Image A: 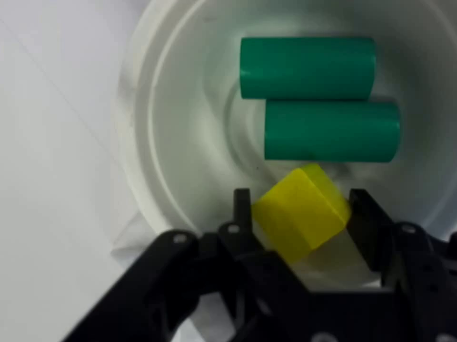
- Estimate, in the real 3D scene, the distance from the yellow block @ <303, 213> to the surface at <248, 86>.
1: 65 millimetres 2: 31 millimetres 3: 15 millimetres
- 1
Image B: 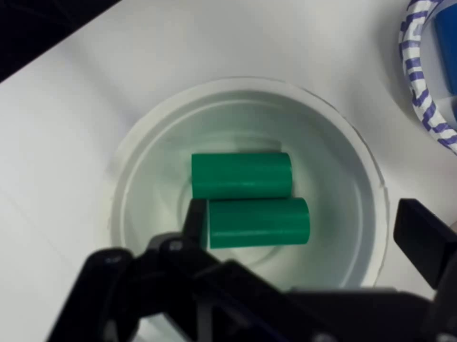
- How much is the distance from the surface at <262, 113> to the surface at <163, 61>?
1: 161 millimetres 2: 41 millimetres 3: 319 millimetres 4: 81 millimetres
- 4
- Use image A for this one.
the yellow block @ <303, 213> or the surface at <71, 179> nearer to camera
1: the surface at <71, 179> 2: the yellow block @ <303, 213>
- 2
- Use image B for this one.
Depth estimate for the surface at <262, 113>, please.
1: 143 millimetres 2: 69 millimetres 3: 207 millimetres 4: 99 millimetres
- 3
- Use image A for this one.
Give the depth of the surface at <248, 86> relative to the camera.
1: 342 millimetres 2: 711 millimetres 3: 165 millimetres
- 3
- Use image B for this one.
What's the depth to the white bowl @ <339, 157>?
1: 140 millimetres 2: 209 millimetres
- 2
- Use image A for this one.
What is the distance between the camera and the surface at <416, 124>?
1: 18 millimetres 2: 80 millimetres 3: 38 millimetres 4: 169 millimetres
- 4
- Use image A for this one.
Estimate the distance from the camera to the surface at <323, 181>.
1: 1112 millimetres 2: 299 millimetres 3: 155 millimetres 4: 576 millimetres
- 3
